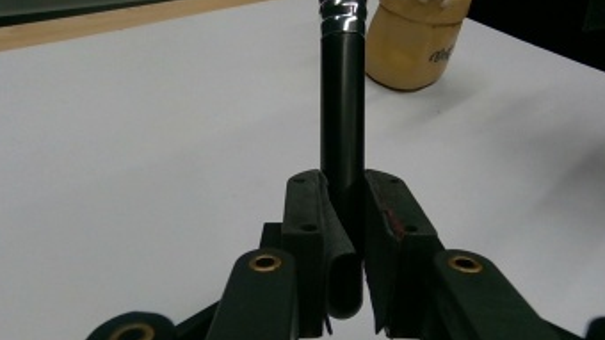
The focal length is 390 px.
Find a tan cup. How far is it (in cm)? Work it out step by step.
Location: (413, 32)
Edge pixels: (375, 17), (452, 44)
Size in the image = √((452 - 375)² + (44 - 17)²) = 82 px
Actual size ≈ 6.8 cm
Depth = focal length × actual size / size in the image = 390 × 6.8 / 82 = 32.3 cm
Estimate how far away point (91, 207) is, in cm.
20.7
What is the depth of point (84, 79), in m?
0.297
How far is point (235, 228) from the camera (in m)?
0.210
